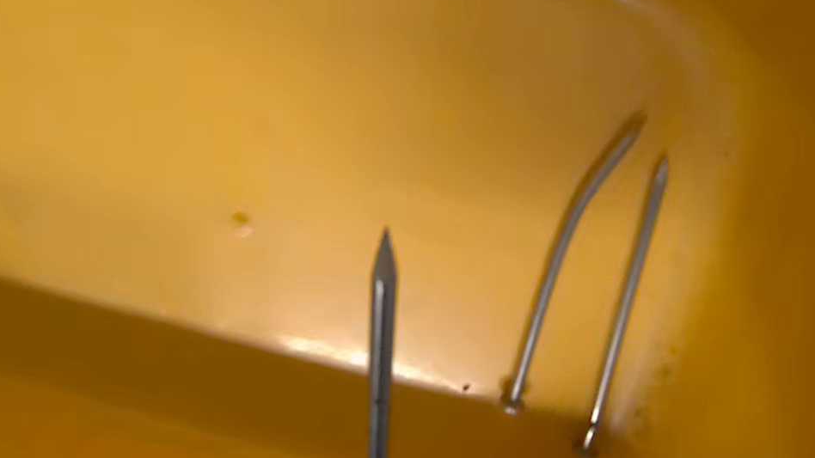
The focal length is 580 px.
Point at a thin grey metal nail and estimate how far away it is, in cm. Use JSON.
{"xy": [661, 173], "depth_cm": 12.8}
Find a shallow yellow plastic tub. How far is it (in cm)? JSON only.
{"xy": [42, 44], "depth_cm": 14.0}
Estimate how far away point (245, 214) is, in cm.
14.7
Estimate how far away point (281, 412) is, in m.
0.166
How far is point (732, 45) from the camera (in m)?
0.116
